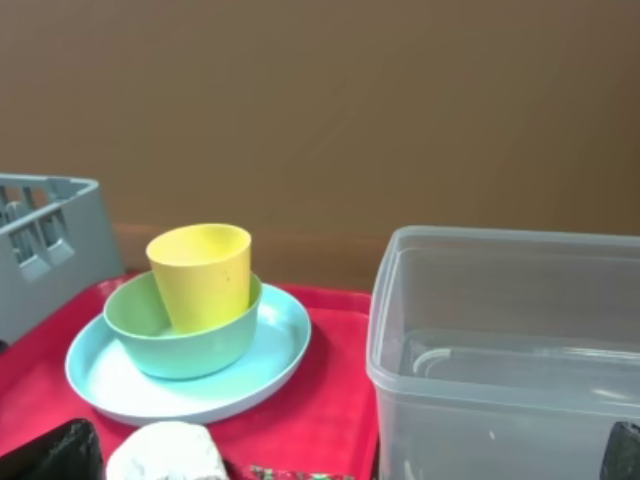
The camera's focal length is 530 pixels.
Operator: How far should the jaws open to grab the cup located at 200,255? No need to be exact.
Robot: 7 centimeters
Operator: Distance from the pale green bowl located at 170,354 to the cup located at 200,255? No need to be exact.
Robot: 8 centimeters
